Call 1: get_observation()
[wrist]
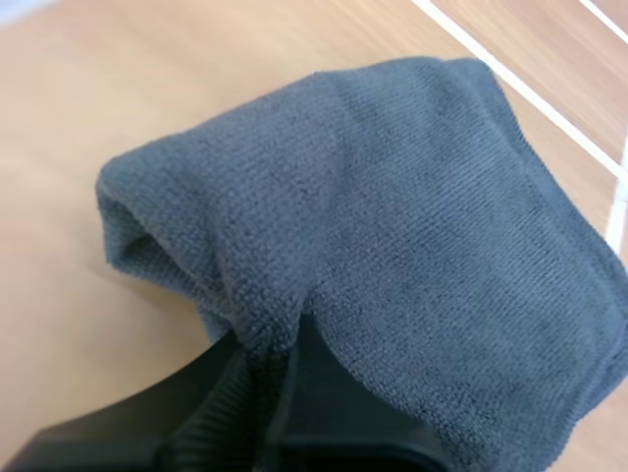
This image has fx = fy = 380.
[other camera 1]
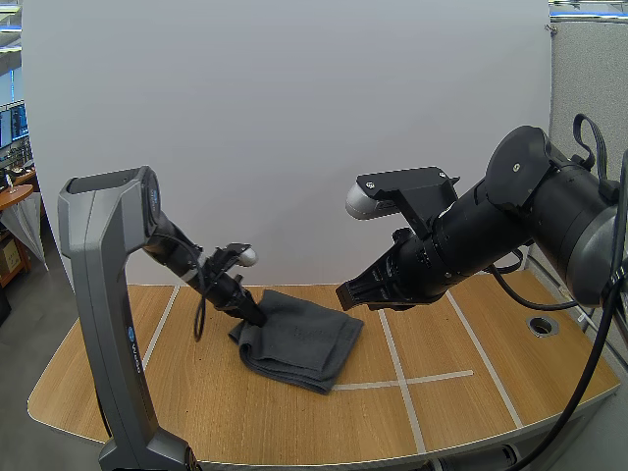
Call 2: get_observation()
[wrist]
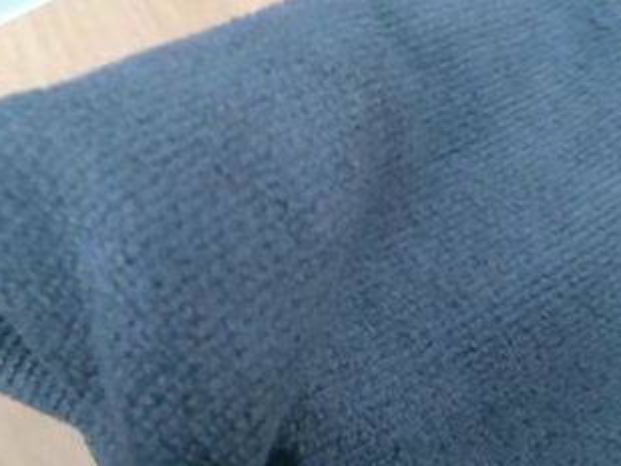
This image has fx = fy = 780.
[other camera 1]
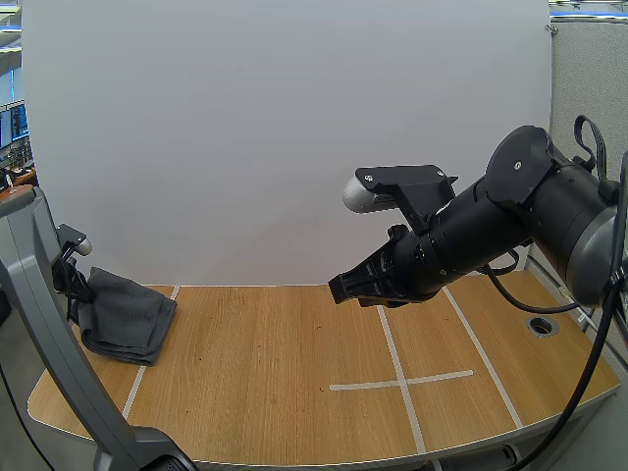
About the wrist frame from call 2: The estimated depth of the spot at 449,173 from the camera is 16.1 centimeters.
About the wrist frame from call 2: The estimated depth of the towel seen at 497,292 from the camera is 15.5 centimeters.
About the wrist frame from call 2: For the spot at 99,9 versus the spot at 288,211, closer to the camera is the spot at 288,211.
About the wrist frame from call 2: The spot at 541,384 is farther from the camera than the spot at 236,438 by 4.4 centimeters.
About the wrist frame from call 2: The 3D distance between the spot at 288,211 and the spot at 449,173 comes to 4.9 centimeters.
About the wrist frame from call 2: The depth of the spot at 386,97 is 15.0 centimeters.
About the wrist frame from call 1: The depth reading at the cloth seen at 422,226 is 15.6 centimeters.
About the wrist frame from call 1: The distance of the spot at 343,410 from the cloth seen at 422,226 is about 10.6 centimeters.
